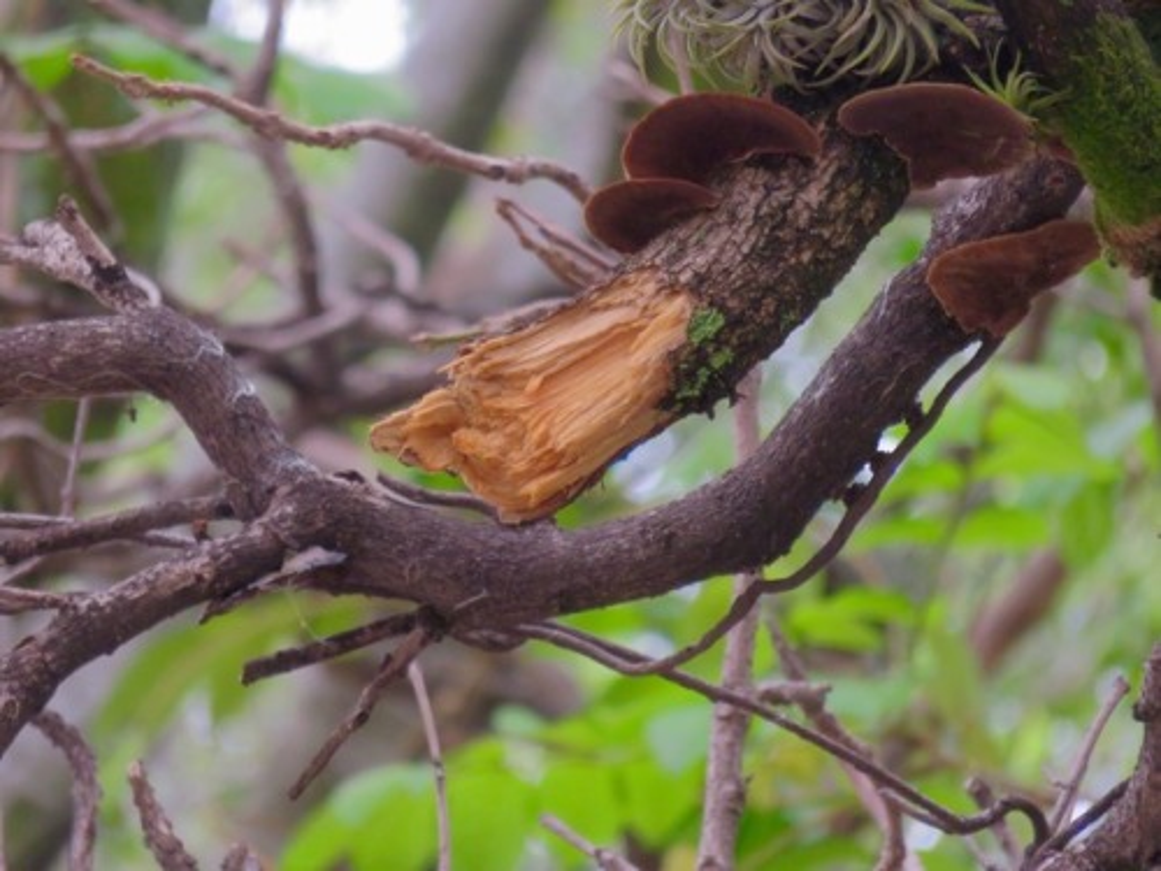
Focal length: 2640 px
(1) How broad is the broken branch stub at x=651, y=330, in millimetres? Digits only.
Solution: 48
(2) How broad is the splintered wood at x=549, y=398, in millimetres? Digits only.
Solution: 51
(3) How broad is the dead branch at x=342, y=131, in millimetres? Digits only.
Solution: 10
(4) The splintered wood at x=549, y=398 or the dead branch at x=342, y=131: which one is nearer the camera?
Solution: splintered wood
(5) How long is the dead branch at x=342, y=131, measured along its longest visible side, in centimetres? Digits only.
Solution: 20
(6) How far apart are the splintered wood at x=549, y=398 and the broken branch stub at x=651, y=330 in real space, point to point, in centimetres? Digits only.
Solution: 4
